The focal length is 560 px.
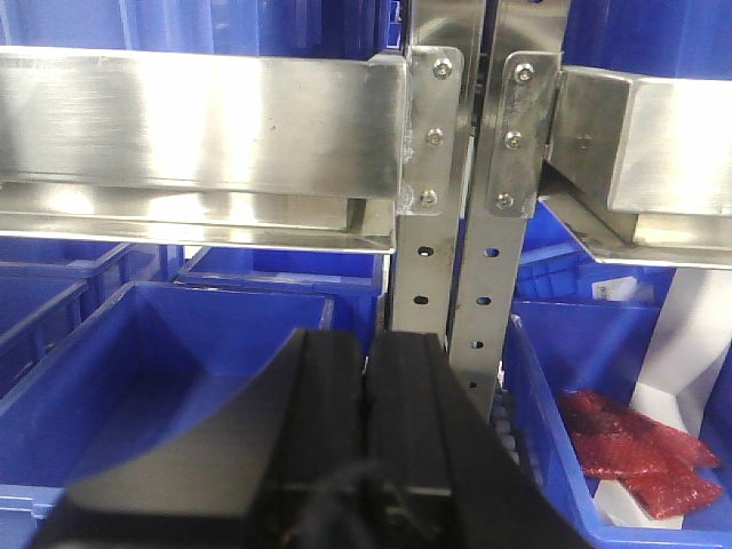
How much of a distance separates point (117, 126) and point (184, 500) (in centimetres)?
25.7

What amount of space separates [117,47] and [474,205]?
276 mm

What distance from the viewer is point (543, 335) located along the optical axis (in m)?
1.002

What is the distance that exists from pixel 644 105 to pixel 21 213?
1.115 feet

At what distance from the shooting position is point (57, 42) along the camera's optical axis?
32.9 centimetres

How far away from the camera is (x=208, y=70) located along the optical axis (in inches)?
10.63

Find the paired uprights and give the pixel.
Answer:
(458,229)

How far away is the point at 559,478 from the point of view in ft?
2.032

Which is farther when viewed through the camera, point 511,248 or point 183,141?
point 511,248

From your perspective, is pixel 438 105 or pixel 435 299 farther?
pixel 435 299

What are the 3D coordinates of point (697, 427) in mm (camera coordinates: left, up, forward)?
(-573, -296, 943)

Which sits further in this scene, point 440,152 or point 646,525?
point 646,525

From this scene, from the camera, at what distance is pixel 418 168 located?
1.349ft

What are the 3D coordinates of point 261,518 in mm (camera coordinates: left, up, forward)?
(10, -30, 62)

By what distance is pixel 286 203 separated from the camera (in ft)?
1.056

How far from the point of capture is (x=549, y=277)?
1.017 meters

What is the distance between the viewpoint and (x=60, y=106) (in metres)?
0.279

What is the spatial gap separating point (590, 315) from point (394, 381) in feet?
3.209
